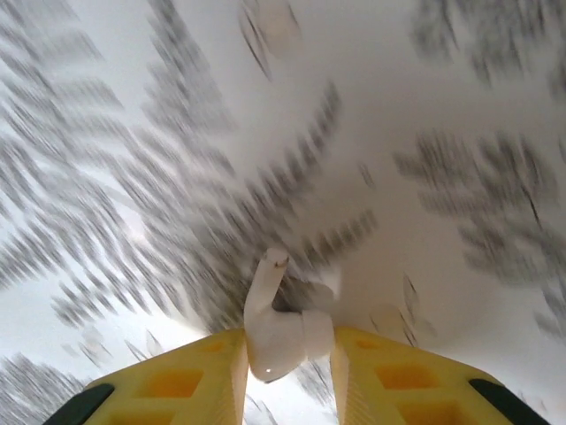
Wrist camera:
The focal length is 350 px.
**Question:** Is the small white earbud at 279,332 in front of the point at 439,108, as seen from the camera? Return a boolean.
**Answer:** False

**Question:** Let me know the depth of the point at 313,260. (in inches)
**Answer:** 3.3 inches.

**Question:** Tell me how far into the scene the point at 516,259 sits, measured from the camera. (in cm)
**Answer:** 7.8 centimeters.

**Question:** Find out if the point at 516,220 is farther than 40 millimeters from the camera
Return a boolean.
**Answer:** True

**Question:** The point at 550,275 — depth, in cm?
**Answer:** 7.9 centimeters.

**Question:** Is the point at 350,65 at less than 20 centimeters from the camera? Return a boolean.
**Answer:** True

